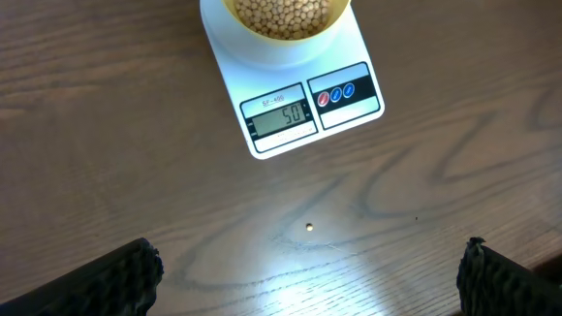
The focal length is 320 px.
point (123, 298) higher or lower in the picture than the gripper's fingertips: lower
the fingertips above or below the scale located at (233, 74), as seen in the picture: below
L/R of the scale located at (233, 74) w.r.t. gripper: left
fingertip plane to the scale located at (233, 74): 24.8 centimeters
